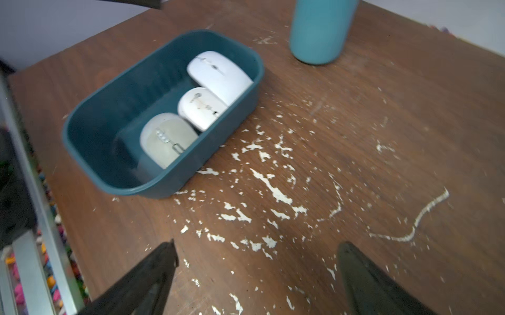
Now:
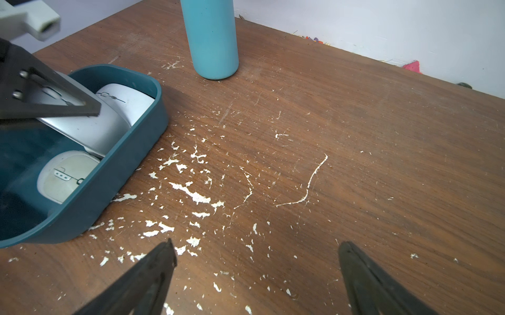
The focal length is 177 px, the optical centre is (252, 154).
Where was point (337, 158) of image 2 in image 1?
[463, 199]
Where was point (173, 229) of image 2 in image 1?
[250, 220]
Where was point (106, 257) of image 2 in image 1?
[186, 226]
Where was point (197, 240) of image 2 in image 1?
[274, 242]
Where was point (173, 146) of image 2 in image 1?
[257, 130]
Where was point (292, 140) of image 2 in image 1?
[399, 158]
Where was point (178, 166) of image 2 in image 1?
[261, 154]
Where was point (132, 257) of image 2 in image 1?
[209, 235]
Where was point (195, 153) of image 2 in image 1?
[280, 143]
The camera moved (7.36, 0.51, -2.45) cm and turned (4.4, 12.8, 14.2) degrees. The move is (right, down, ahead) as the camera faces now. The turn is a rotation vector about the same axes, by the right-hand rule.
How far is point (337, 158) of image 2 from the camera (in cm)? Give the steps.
In image 1: (463, 199)
Lens distortion: small
Corrected for the turn = (463, 199) rotated by (-4.4, -12.8, -14.2) degrees = (393, 164)
Disparity in x = 393 - 337 = 56 px
Pixels from centre = 393 - 252 = 141 px
Depth = (focal length * move right - pixels from centre * move ahead) / disparity = (177 * 7.36 - 141 * (-2.45)) / 56 = (1302.72 - (-345.45)) / 56 = 1648.17 / 56 = 29.4 cm
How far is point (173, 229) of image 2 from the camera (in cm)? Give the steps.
In image 1: (250, 220)
Lens distortion: small
Corrected for the turn = (250, 220) rotated by (-4.4, -12.8, -14.2) degrees = (228, 241)
Disparity in x = 228 - 173 = 55 px
Pixels from centre = 228 - 252 = -24 px
Depth = (focal length * move right - pixels from centre * move ahead) / disparity = (177 * 7.36 - (-24) * (-2.45)) / 55 = (1302.72 - 58.8) / 55 = 1243.92 / 55 = 22.6 cm
